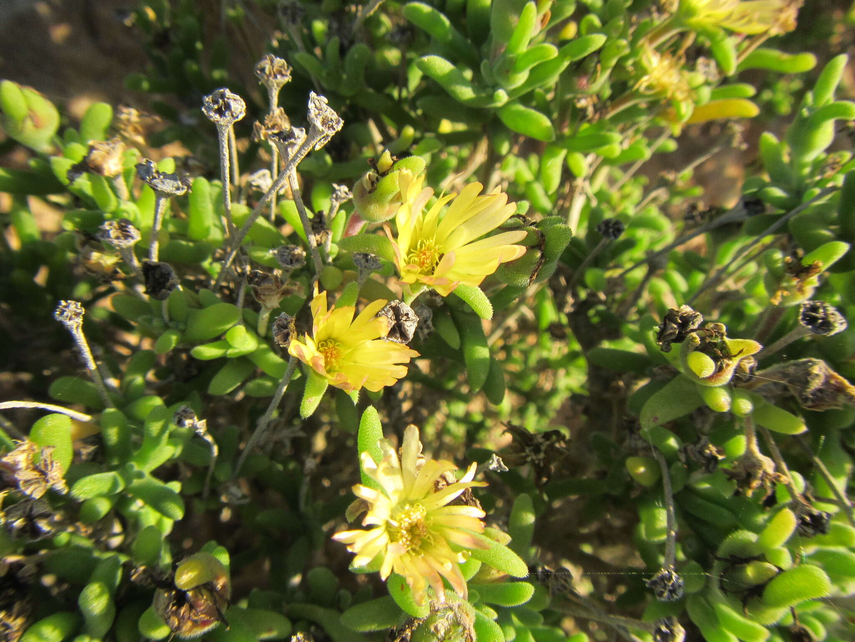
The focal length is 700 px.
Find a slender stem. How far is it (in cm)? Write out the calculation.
Position in the image: (263, 203)
Opposite edges: (214, 289), (313, 129)
Size in the image = √((313 - 214)² + (289 - 129)²) = 188 px
Physical size ≈ 2.6 cm
Distance = focal length · physical size / size in the image = 700 · 2.6 / 188 = 9.7 cm
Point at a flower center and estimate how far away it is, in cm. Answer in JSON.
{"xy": [408, 526], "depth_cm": 9.7}
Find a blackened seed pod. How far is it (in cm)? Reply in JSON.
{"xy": [162, 179], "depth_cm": 9.9}
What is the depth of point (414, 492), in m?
0.10
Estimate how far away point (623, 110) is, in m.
0.14
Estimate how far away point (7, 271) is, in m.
0.13
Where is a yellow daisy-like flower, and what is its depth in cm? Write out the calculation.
Position in the image: (415, 519)
Opposite edges: (385, 440), (440, 601)
Size in the image = √((440 - 385)² + (601 - 440)²) = 170 px
Physical size ≈ 2.2 cm
Distance = focal length · physical size / size in the image = 700 · 2.2 / 170 = 9.1 cm
